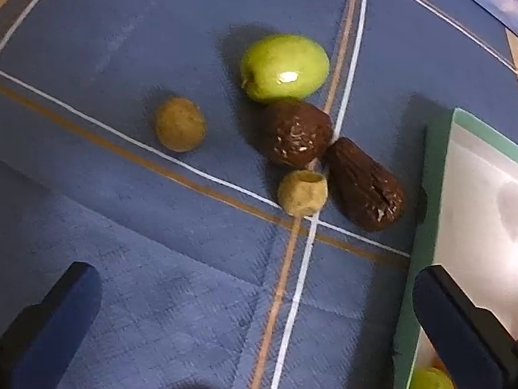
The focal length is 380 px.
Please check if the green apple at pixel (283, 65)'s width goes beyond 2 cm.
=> yes
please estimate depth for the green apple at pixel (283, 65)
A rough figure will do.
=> 19 cm
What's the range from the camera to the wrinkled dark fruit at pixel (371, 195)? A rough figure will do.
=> 19 cm
